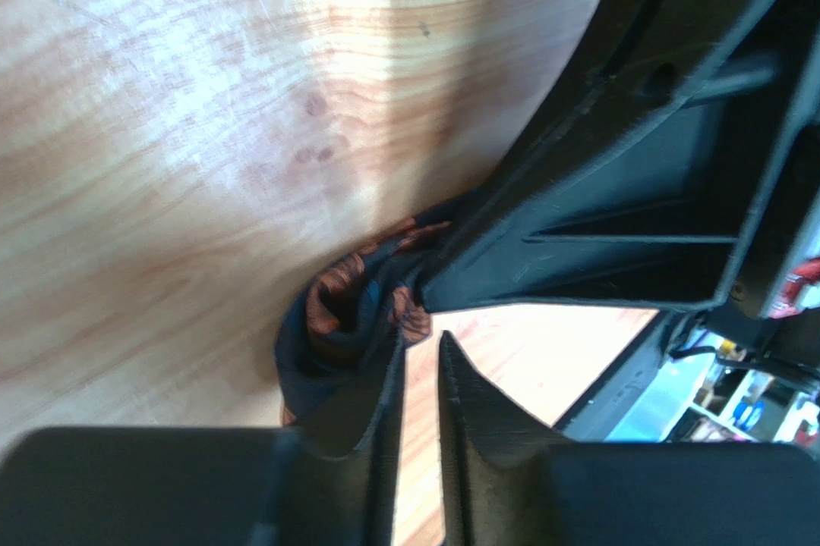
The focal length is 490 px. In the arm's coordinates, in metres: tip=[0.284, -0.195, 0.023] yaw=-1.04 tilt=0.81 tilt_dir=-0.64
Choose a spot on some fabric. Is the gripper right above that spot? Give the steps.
Fabric: pixel (357, 305)
Where the gripper would land: (386, 317)
Gap right in the picture ≈ -0.018 m
Gap up in the picture ≈ 0.019 m
Picture right, in the arm's axes = (cos(yaw), sin(yaw)) = (cos(-1.04), sin(-1.04)) = (0.506, -0.862)
Picture up, in the arm's axes = (-sin(yaw), cos(yaw)) = (0.862, 0.506)
Move = gap right × picture right + gap up × picture up = -0.018 × (0.506, -0.862) + 0.019 × (0.862, 0.506) = (0.007, 0.025) m
Goal = tip + move = (0.284, -0.195) + (0.007, 0.025) = (0.291, -0.170) m
Distance to move = √(0.007² + 0.025²) = 0.026 m
Lined up (within 0.02 m)? 0.026 ≥ 0.02, so no
